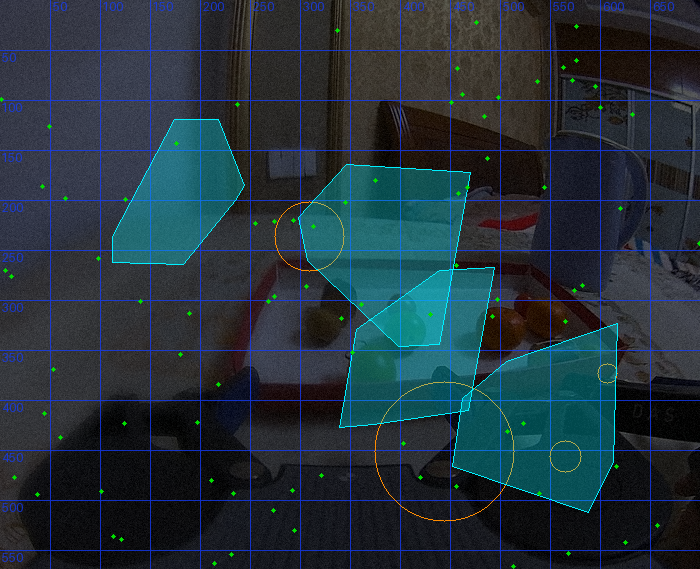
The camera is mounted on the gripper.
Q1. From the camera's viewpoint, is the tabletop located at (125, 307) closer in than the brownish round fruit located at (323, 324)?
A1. No

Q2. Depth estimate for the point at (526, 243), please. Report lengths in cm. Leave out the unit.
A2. 61.8

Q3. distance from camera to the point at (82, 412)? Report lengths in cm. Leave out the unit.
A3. 17.2

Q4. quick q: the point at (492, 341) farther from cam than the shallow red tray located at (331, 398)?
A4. Yes

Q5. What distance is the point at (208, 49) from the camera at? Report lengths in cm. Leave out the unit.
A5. 76.5

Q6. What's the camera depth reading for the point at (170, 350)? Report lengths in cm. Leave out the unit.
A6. 25.6

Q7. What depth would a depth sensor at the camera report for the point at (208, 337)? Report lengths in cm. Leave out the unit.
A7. 27.3

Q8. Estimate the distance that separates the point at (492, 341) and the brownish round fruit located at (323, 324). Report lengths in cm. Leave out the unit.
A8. 14.4

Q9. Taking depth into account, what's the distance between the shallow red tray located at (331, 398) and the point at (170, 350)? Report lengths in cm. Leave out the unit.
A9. 15.6

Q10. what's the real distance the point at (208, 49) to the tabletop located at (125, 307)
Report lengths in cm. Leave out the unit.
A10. 88.3

